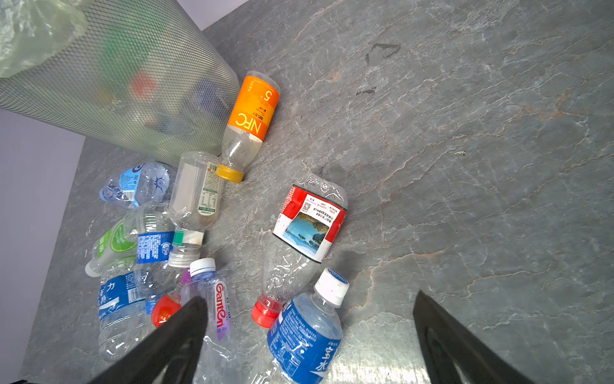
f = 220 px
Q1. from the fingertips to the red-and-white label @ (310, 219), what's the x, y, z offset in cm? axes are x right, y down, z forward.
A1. (0.1, -1.4, 15.2)

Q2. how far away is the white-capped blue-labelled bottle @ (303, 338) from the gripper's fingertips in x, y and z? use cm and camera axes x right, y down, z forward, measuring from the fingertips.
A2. (-0.5, 8.0, 10.2)

